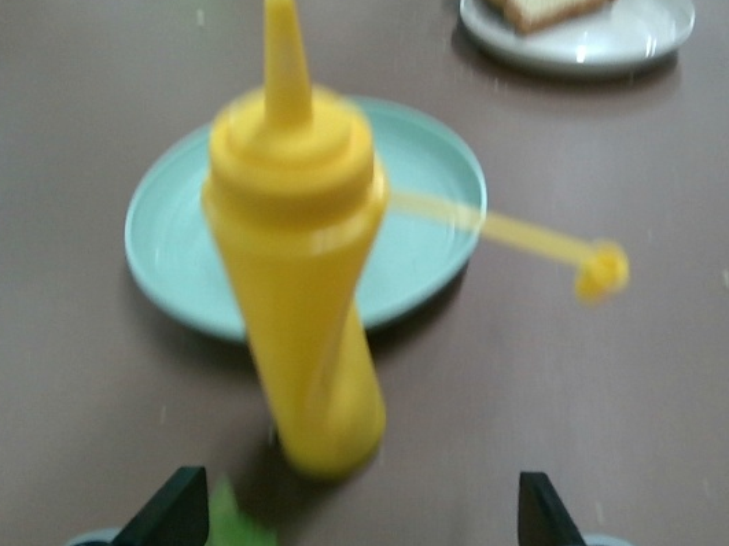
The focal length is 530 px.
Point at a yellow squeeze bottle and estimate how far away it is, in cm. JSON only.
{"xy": [294, 191], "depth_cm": 10.8}
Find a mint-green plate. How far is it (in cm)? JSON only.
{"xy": [419, 253], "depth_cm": 28.4}
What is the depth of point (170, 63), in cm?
45.5
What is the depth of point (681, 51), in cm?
45.3
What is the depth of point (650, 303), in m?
0.273
